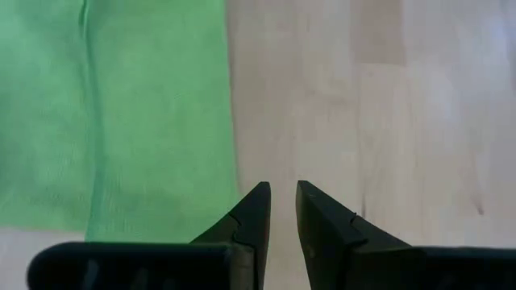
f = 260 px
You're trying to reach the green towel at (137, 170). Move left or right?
left
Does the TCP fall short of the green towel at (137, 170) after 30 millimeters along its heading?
yep
